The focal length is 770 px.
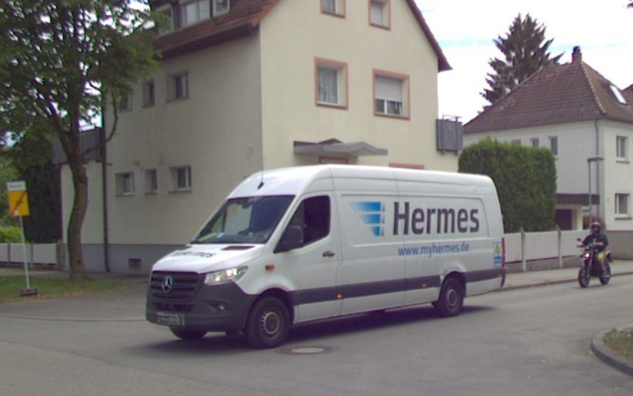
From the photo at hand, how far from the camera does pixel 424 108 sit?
26299 mm

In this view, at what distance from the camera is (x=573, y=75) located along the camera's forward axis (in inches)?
1567

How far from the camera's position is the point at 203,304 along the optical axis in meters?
10.1

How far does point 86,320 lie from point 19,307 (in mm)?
3833

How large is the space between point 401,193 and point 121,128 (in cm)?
1701

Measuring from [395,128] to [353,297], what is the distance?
47.0ft

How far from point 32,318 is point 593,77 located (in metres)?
32.4

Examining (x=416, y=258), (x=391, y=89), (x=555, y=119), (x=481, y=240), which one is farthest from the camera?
(x=555, y=119)

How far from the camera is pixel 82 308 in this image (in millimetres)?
17217

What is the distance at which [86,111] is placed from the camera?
18725 millimetres

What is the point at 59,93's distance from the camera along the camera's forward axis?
20178mm

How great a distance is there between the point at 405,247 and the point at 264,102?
400 inches

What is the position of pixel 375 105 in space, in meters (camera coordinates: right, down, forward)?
(1.95, -2.89, 24.83)

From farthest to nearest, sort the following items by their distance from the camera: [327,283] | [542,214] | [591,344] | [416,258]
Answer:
[542,214] → [416,258] → [327,283] → [591,344]

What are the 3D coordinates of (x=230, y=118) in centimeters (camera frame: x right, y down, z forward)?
(-245, -223, 2277)

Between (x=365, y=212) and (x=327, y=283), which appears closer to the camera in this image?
(x=327, y=283)

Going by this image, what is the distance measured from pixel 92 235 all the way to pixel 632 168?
83.4ft

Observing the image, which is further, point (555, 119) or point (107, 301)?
point (555, 119)

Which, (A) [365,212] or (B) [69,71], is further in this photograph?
(B) [69,71]

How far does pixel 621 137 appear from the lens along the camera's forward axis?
36.4m

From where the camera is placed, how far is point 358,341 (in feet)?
36.4

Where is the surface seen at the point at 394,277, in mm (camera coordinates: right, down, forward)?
(1274, 1257, 12333)

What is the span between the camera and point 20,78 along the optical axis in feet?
63.0
